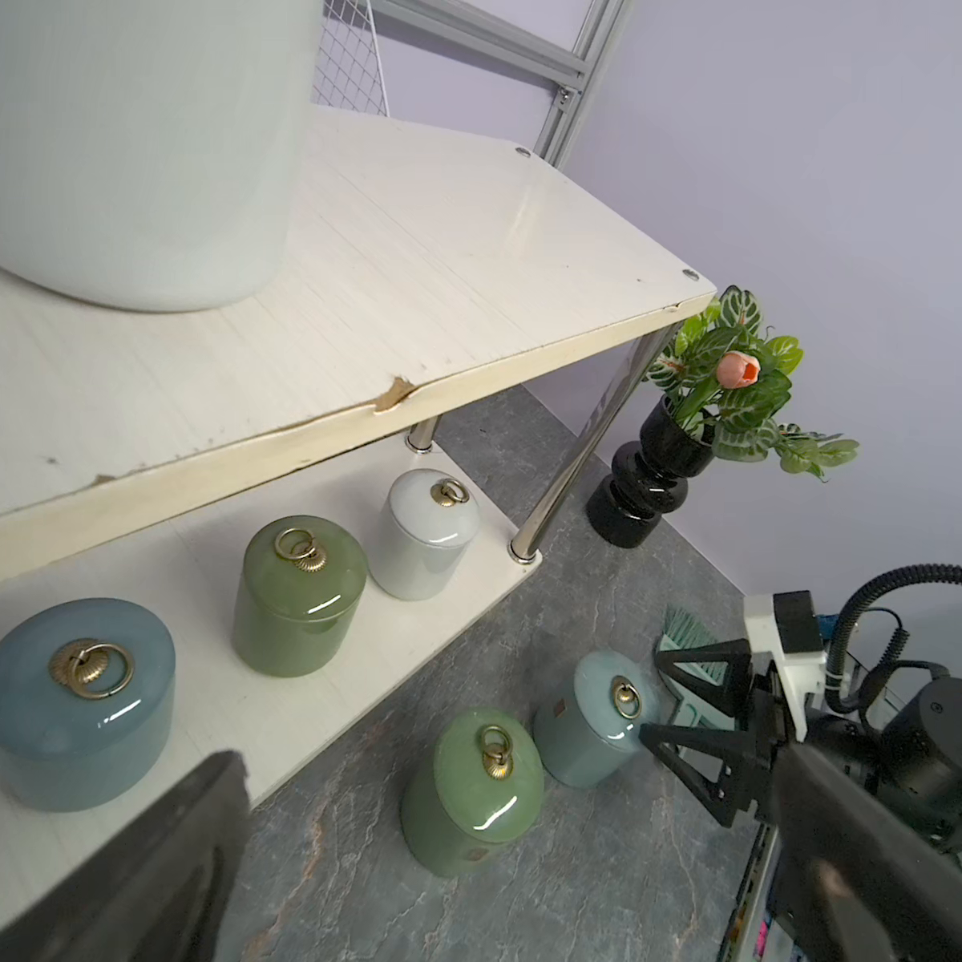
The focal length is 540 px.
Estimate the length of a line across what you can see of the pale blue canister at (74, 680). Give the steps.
Real span ≈ 9.7 cm
Opposite edges: (46, 609), (120, 792)
Span in pixels = √((120 − 46)² + (792 − 609)²) = 197 px
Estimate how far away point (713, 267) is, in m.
0.73
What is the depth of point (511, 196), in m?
0.32
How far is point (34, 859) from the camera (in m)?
0.26
